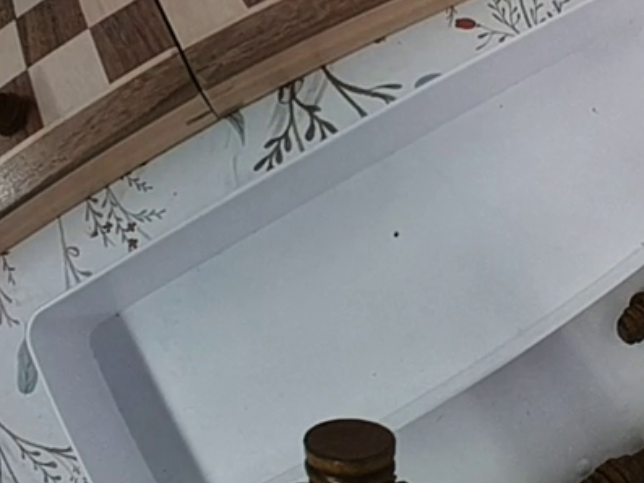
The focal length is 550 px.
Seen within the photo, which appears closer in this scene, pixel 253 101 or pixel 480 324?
pixel 480 324

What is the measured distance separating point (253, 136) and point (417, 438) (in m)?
0.120

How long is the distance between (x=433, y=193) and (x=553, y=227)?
4.4 cm

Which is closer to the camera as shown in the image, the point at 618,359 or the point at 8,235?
the point at 618,359

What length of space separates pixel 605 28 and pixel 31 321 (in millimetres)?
228

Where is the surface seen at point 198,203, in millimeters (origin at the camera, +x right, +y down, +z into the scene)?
(-45, -14, 197)

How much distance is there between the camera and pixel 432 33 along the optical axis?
0.664 ft

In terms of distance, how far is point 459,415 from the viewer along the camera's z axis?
6.65 inches

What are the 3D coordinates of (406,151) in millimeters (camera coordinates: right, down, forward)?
(29, -31, 190)

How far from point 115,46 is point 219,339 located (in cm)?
11.3

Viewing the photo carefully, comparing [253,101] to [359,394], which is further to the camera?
[253,101]

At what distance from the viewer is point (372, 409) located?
17.3cm

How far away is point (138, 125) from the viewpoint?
179 millimetres

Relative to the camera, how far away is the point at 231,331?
183 mm

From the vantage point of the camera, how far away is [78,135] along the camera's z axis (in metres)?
0.180

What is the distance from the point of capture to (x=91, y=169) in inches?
7.35

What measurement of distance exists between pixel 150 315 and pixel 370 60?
12.4 centimetres

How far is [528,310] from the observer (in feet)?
0.571

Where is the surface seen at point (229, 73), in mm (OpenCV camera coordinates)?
(-32, -57, 180)

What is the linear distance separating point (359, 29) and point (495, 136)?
63 millimetres

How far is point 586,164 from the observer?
182 mm
